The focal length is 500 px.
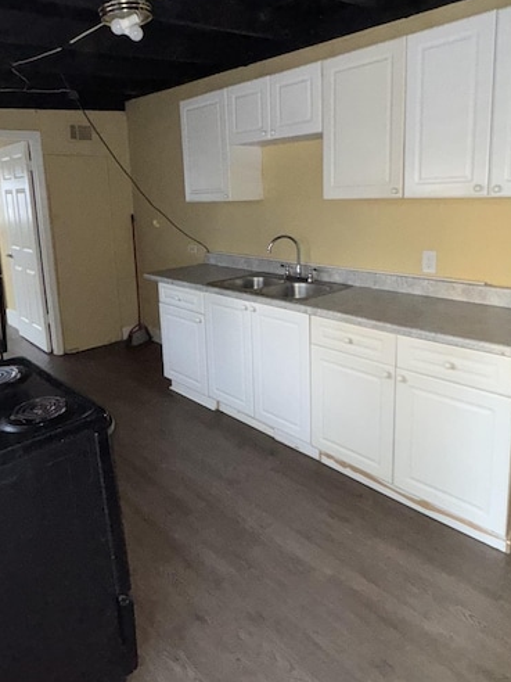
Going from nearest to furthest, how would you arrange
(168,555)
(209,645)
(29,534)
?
(29,534) → (209,645) → (168,555)

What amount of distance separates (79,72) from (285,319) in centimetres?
233

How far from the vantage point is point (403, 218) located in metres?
2.78

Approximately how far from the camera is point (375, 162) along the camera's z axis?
8.15 feet

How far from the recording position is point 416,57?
2.18 meters

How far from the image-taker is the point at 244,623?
2.00 m

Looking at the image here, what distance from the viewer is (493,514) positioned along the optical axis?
2.25 meters

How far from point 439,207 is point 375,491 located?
1.51m

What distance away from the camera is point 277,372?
2.98 metres

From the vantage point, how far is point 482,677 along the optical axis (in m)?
1.79

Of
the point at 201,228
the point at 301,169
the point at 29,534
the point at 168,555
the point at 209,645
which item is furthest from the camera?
the point at 201,228

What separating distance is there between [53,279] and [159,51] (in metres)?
2.43

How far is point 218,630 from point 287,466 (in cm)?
108

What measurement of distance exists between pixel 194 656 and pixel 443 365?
4.72ft

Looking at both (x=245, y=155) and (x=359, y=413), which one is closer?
(x=359, y=413)

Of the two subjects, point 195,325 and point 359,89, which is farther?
point 195,325

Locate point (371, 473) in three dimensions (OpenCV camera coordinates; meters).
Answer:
(0.58, 0.64, 2.66)

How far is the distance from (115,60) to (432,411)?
10.0ft

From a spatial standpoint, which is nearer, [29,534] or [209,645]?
[29,534]

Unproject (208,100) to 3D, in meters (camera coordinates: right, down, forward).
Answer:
(-0.32, -1.65, 3.24)

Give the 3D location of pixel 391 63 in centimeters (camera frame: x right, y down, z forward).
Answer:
(65, -135, 228)

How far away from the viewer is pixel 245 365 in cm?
318

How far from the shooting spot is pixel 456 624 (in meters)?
1.97
